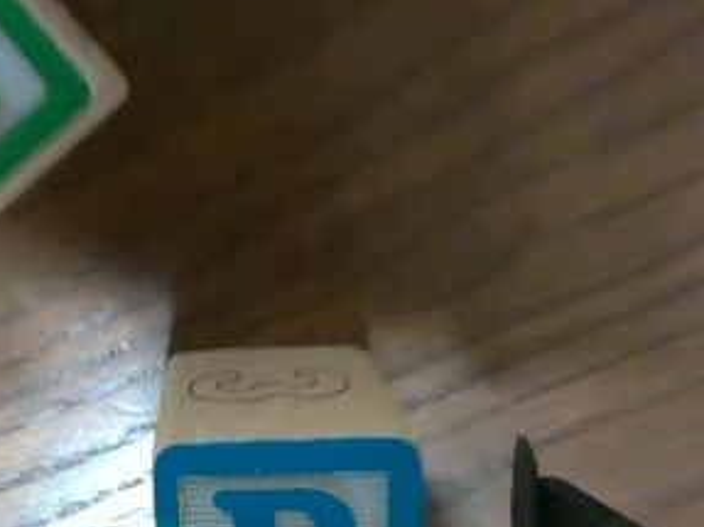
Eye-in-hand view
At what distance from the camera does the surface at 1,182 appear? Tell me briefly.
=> Somewhere near 7.5 centimeters.
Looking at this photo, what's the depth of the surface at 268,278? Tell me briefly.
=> Maybe 11.4 centimeters.
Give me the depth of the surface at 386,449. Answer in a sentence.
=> It's 8.8 centimeters away.
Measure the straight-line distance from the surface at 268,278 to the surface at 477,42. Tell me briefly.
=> Estimated: 4.2 centimeters.
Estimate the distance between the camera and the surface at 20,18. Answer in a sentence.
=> The surface at 20,18 sits about 7.2 centimeters away.
